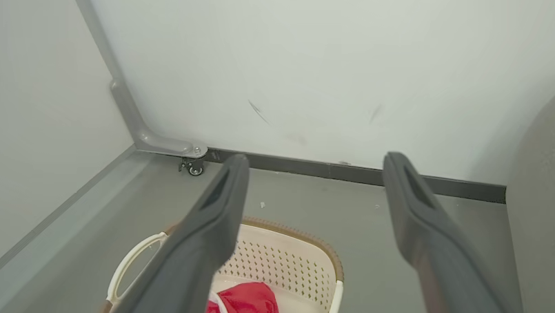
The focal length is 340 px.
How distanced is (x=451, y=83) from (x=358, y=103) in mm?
164

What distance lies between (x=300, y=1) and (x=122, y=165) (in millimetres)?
605

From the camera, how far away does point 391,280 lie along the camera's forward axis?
1.872ft

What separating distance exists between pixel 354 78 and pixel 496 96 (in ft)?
0.753

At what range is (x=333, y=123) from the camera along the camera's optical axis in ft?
2.243

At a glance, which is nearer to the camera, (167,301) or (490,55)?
(167,301)

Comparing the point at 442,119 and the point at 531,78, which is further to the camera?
the point at 442,119

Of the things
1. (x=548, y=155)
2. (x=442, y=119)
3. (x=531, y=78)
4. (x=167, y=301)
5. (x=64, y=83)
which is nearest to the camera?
(x=167, y=301)

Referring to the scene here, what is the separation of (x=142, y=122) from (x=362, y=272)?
635 mm

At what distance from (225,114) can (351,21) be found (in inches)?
14.32

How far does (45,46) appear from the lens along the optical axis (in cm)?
66.3

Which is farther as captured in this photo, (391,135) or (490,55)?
(391,135)

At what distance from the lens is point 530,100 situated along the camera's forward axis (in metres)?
0.496

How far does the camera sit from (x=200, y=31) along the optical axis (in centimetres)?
66.7

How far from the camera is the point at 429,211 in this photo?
0.262ft

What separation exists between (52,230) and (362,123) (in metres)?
0.677

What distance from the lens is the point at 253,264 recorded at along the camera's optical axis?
1.887 ft

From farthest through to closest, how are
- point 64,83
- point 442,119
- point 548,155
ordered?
point 64,83
point 442,119
point 548,155

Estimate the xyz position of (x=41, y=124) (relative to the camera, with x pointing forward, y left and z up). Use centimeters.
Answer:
(67.2, 45.2, 6.1)

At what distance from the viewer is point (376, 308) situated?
21.21 inches

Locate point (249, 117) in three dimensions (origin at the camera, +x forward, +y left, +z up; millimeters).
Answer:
(764, 59, 86)

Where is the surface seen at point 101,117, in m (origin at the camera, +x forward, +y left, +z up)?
(0.792, 0.396, 0.088)

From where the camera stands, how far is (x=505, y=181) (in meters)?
0.612
